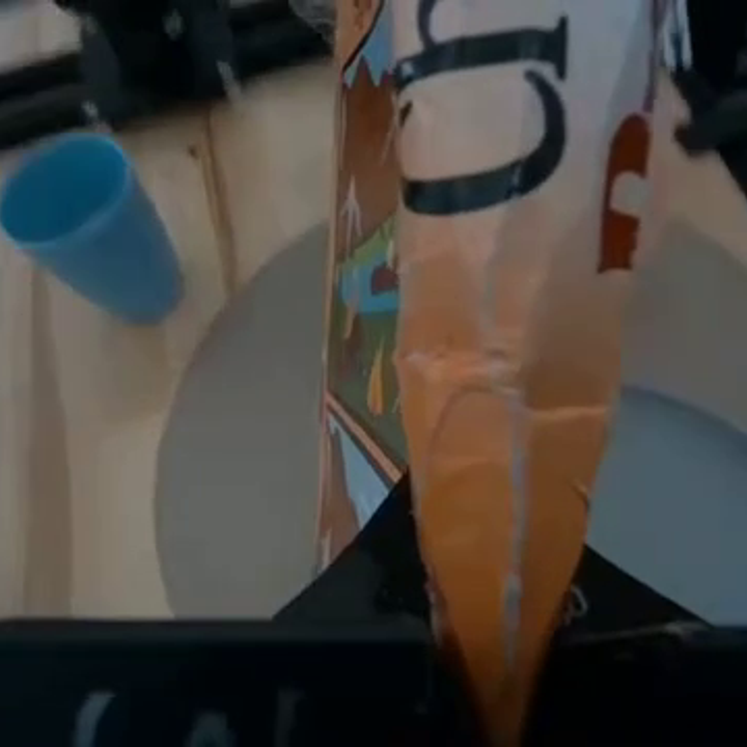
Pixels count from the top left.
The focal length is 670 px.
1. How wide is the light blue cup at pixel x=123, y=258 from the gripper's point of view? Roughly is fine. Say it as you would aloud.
seven centimetres
